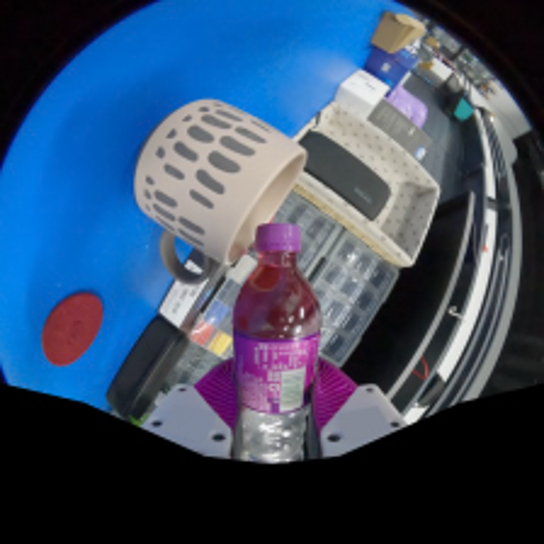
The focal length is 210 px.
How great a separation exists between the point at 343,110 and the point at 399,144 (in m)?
0.189

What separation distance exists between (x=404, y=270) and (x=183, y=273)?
616 mm

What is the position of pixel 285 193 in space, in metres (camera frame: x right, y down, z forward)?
(0.010, -0.064, 0.167)

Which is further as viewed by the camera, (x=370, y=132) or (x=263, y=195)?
(x=370, y=132)

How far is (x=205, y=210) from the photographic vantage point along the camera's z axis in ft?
0.318

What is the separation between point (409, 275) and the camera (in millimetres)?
520

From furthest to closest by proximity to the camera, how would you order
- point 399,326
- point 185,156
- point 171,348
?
point 399,326 → point 171,348 → point 185,156

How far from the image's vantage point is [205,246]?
0.117m

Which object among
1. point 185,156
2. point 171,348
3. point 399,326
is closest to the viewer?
point 185,156

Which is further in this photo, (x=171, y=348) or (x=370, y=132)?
(x=370, y=132)

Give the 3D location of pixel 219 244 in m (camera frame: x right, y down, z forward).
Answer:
(-0.028, -0.014, 0.108)

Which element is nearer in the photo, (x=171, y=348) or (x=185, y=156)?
(x=185, y=156)

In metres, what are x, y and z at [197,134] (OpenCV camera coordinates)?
(-0.038, -0.070, 0.087)

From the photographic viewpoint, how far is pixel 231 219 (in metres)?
0.096

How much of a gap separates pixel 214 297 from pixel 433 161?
1.046 m

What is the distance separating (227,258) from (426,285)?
492 mm

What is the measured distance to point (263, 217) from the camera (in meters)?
0.178

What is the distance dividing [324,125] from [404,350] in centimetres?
54.8

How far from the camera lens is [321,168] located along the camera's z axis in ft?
1.189

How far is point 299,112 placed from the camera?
0.287 meters

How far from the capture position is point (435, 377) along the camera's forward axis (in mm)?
421

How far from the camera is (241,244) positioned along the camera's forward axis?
0.553 feet

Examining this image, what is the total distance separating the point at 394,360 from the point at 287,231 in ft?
1.346
